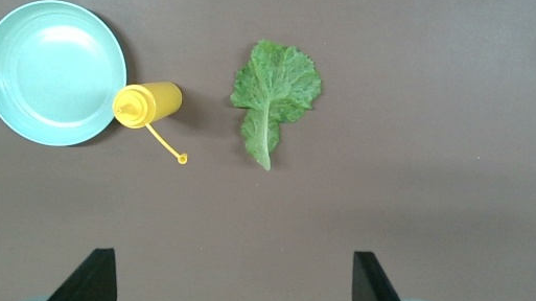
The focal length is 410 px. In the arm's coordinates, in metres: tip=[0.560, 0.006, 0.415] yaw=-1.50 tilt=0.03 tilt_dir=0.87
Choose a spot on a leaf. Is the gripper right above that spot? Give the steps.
Leaf: at (277, 85)
Where the gripper would land: (260, 130)
Offset right in the image ≈ 0.023 m
Offset up in the image ≈ 0.061 m
Image right, in the arm's axes = (cos(yaw), sin(yaw)) = (cos(-1.50), sin(-1.50)) = (0.071, -0.997)
Image up, in the arm's axes = (-sin(yaw), cos(yaw)) = (0.997, 0.071)
Move = offset right × image right + offset up × image up = 0.023 × (0.071, -0.997) + 0.061 × (0.997, 0.071) = (0.062, -0.019) m
Target = tip + move = (0.560, 0.006) + (0.062, -0.019) = (0.622, -0.013) m
Distance to move = √(0.062² + (-0.019)²) = 0.065 m
Lined up (within 0.02 m)? 0.065 ≥ 0.02, so no
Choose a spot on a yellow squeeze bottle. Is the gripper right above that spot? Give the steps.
Yellow squeeze bottle: at (140, 103)
Where the gripper would land: (260, 130)
Offset right in the image ≈ -0.122 m
Offset up in the image ≈ 0.046 m
Image right, in the arm's axes = (cos(yaw), sin(yaw)) = (cos(-1.50), sin(-1.50)) = (0.071, -0.997)
Image up, in the arm's axes = (-sin(yaw), cos(yaw)) = (0.997, 0.071)
Move = offset right × image right + offset up × image up = -0.122 × (0.071, -0.997) + 0.046 × (0.997, 0.071) = (0.037, 0.125) m
Target = tip + move = (0.560, 0.006) + (0.037, 0.125) = (0.597, 0.131) m
Distance to move = √(0.037² + 0.125²) = 0.130 m
Lined up (within 0.02 m)? 0.130 ≥ 0.02, so no
